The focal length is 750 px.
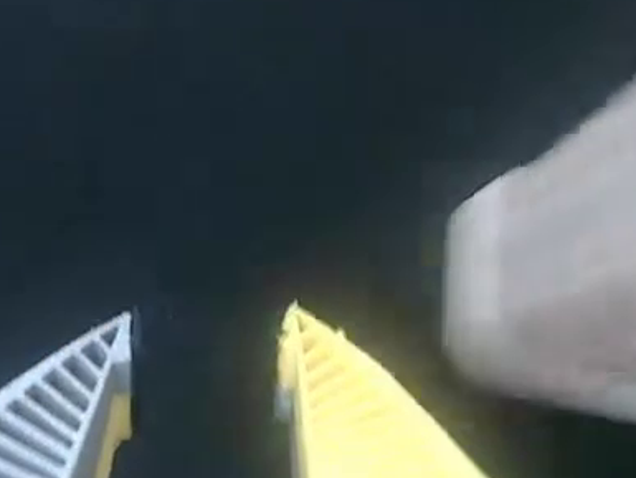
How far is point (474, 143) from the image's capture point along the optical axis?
0.252 metres

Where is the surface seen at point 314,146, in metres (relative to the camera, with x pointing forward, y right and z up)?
(0.240, -0.001, 0.029)

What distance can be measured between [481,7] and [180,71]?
10.6 cm

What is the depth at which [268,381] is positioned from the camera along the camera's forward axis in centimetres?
21.7

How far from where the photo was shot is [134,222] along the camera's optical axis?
222 mm

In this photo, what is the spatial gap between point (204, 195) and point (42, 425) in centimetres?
13.9

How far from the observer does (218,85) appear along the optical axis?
0.238m

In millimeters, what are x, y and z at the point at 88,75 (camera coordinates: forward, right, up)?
(230, -72, 52)

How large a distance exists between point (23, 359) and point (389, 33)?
15.6cm

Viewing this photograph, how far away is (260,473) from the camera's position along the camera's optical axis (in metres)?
0.212

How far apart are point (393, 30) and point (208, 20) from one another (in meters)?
0.062

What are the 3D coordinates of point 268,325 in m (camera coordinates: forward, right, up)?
(0.222, -0.015, -0.025)

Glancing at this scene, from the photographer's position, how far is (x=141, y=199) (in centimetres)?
22.4

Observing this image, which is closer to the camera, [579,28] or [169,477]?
[169,477]

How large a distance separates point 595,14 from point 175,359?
0.186 meters

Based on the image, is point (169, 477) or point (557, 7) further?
point (557, 7)

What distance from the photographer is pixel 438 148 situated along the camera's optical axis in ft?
0.816

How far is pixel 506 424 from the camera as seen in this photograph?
0.231 m

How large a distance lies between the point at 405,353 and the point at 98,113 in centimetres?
11.9

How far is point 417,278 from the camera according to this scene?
0.776ft
